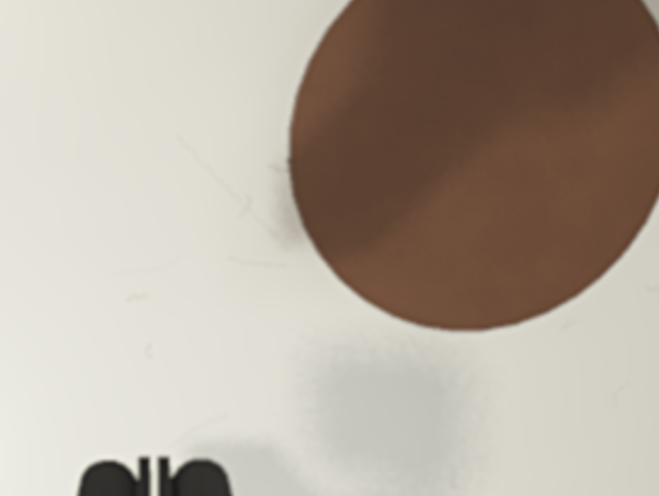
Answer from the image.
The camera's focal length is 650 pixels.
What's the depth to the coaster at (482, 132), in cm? Depth: 19 centimeters.
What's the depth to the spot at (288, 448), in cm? Depth: 19 centimeters.
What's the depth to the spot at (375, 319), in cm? Depth: 19 centimeters.
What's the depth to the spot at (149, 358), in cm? Depth: 17 centimeters.
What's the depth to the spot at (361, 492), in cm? Depth: 20 centimeters.
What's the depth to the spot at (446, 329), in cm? Depth: 19 centimeters.
